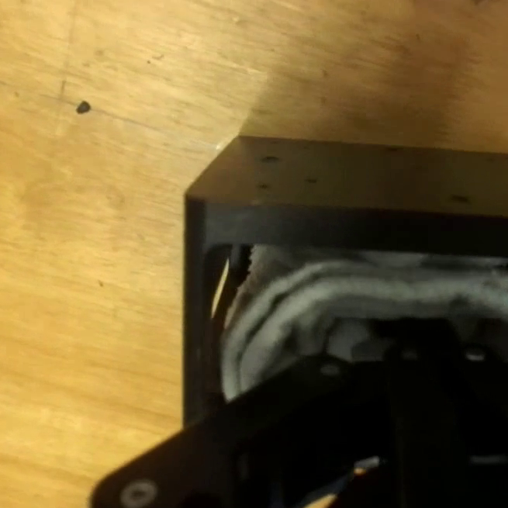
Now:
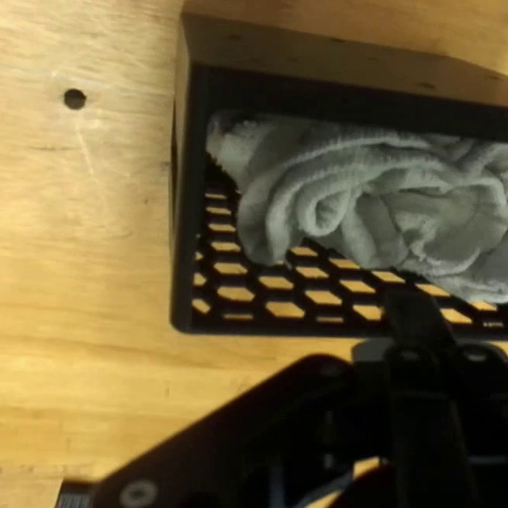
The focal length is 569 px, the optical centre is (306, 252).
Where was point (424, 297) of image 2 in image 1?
moved
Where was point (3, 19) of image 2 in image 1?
[182, 92]
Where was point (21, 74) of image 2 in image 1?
[188, 144]
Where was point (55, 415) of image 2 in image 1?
hidden
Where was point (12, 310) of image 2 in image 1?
[133, 378]
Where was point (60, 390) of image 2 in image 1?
hidden
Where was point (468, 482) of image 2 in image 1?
on the gripper
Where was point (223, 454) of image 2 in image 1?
on the gripper
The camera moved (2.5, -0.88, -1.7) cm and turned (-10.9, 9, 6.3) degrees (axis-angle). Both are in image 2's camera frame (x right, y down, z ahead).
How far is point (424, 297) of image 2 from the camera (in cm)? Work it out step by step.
In image 1: it moved, so can't triangulate
Depth by eye: about 16.4 cm
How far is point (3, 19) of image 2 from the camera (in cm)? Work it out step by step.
In image 1: (182, 92)
Lens distortion: small
Without the rotation = (182, 92) rotated by (10.9, -9, -6.3) degrees = (44, -23)
Shift in y = -23 - 19 = -42 px
Pixels from centre = -23 - 252 = -275 px
Depth = (focal length * move down - pixels from centre * move ahead) / shift = (569 * (-0.88) - (-275) * (-1.7)) / (-42) = (-500.72 - 467.5) / (-42) = -968.22 / (-42) = 23.1 cm
